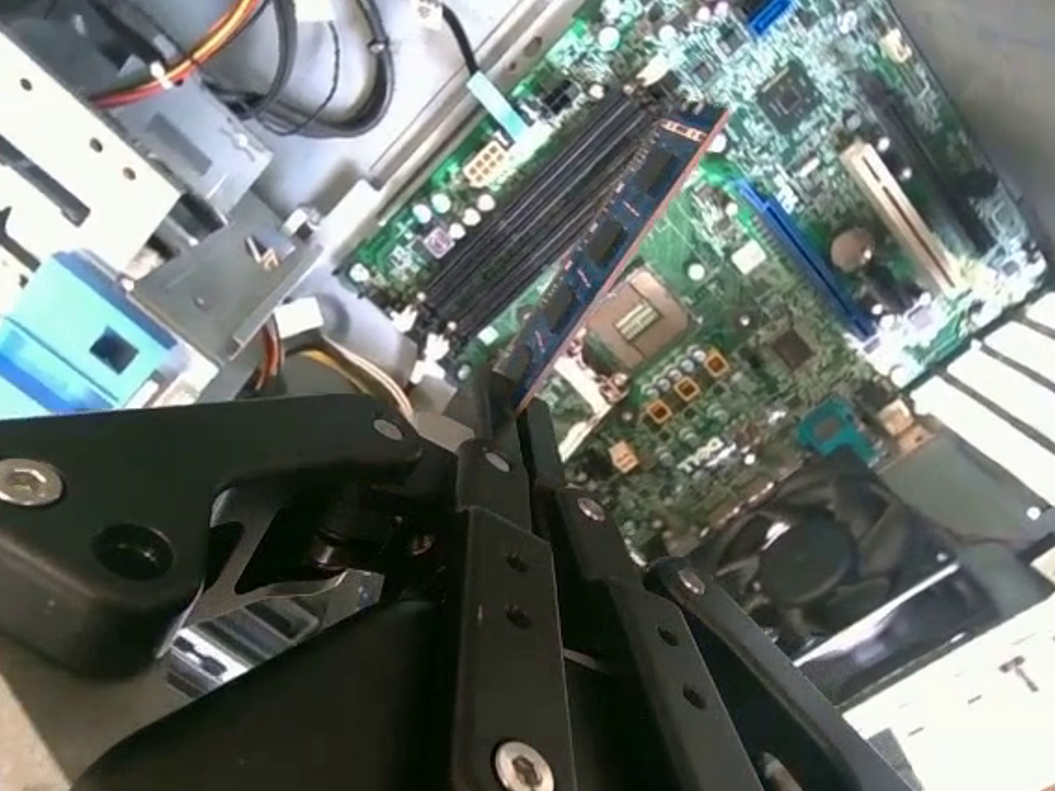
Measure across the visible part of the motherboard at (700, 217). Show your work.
Real span ≈ 24.2 cm
Endpoints: (538, 65), (909, 414)
Apparent span = √((909 − 538)² + (414 − 65)²) = 509 px
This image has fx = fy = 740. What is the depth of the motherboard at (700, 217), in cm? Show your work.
Distance from the camera = focal length × real span / apparent span = 740 × 24.2 / 509 = 35.2 cm
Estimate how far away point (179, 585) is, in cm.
6.8
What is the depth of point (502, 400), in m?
0.149
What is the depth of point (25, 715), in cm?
6.1
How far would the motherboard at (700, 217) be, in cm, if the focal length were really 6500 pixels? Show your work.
Distance from the camera = focal length × real span / apparent span = 6500 × 24.2 / 509 = 309.0 cm
